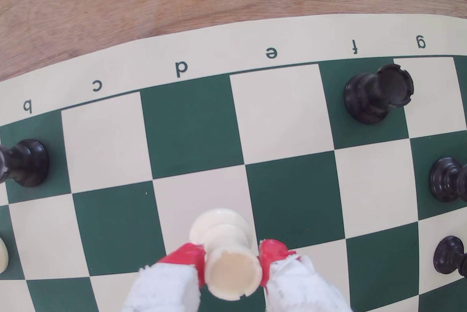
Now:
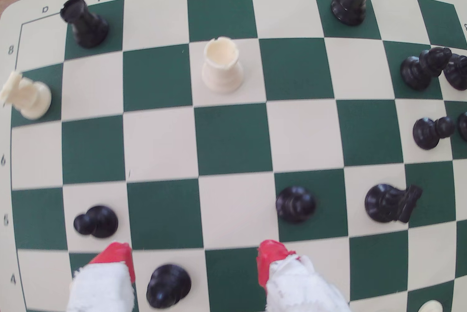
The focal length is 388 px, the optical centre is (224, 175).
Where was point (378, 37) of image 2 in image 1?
[405, 135]
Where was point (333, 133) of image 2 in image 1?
[342, 278]
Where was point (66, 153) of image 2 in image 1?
[41, 311]
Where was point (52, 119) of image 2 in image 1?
[16, 273]
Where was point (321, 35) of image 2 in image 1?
[331, 148]
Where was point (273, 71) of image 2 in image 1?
[267, 212]
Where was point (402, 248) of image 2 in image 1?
out of view
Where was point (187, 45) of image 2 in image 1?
[150, 182]
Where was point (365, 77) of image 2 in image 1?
[385, 200]
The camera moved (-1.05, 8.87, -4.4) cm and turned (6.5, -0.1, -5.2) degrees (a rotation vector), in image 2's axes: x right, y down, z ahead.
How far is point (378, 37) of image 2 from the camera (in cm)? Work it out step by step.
Match in image 1: (405, 135)
Lens distortion: too large to triangulate
Depth ≈ 19.7 cm
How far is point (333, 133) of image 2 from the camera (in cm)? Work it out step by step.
Match in image 1: (342, 278)
Lens distortion: too large to triangulate
Depth ≈ 19.3 cm
